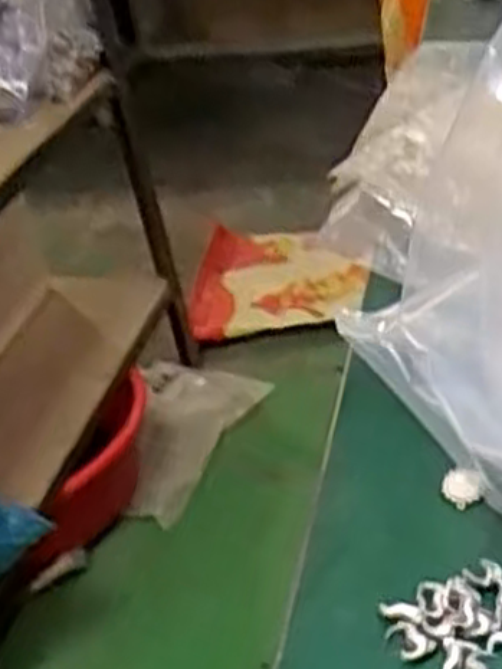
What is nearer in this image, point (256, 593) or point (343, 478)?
point (343, 478)

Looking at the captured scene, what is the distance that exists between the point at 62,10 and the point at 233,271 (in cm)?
75.7

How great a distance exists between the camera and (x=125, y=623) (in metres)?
1.418

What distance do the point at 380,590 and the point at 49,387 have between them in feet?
3.785

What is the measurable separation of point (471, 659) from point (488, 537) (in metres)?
0.071

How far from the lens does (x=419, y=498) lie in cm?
50.2

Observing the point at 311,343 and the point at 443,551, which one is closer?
the point at 443,551

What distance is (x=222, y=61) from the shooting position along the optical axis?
2631mm

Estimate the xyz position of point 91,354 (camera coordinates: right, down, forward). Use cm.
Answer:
(-24.0, 3.0, 158.3)

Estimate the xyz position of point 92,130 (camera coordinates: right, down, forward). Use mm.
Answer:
(-368, -479, 2440)

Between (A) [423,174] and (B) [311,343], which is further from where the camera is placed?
(B) [311,343]

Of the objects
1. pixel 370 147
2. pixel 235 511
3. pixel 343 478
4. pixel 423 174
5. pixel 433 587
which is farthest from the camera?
pixel 235 511

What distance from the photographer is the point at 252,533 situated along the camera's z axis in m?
1.533

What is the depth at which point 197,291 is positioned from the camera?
83.33 inches

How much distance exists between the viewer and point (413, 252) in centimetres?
64.2

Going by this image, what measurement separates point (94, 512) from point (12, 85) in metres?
0.634

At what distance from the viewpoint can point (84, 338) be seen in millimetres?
1703

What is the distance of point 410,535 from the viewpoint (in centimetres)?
48.3

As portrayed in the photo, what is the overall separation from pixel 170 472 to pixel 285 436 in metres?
0.198

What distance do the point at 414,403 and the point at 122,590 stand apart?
1.033 m

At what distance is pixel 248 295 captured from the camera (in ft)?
6.694

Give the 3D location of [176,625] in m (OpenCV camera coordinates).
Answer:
(-0.100, 0.394, 1.415)

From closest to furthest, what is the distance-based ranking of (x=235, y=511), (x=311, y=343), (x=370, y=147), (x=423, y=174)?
(x=423, y=174), (x=370, y=147), (x=235, y=511), (x=311, y=343)
